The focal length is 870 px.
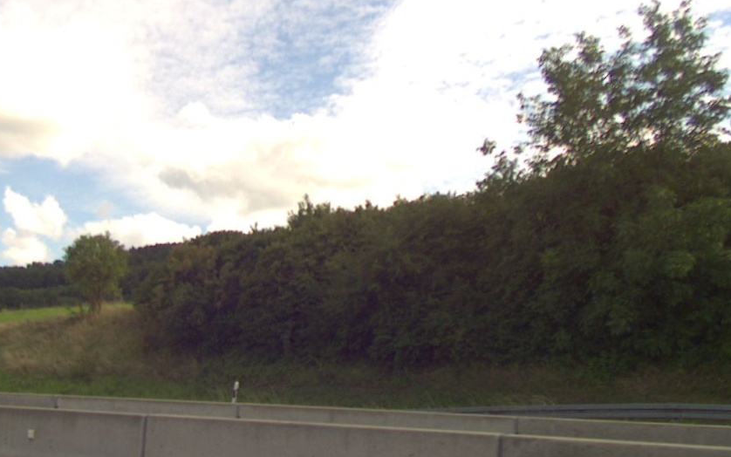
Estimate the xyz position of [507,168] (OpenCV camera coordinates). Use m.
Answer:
(4.06, -1.67, 27.63)

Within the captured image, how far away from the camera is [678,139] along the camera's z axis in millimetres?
26066

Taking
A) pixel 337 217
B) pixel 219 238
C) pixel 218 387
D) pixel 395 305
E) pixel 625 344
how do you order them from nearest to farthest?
pixel 625 344 → pixel 395 305 → pixel 218 387 → pixel 337 217 → pixel 219 238

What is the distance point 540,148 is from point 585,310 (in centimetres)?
531

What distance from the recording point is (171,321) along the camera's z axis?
33.0 metres

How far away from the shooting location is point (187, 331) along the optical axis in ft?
111

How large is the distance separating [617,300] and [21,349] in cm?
2845

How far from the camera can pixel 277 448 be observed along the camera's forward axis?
7.17 m

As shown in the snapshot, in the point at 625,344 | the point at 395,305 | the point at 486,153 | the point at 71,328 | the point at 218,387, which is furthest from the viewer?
the point at 71,328

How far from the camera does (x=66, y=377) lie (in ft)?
118

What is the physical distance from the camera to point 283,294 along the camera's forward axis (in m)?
31.6

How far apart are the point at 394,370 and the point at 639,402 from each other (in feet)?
25.2

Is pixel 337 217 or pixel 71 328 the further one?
pixel 71 328

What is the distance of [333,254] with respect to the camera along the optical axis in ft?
107

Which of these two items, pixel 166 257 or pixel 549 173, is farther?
pixel 166 257

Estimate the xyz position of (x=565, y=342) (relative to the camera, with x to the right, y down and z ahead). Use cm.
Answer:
(559, 322, 2620)

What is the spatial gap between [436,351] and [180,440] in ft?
74.3

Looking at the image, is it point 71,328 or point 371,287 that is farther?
point 71,328

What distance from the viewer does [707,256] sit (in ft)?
79.4

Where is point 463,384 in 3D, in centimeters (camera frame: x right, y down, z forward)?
(297, 468, 2757)

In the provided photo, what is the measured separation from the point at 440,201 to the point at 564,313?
6489mm

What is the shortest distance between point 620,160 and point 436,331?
25.0 feet

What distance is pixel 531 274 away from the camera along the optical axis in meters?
27.4
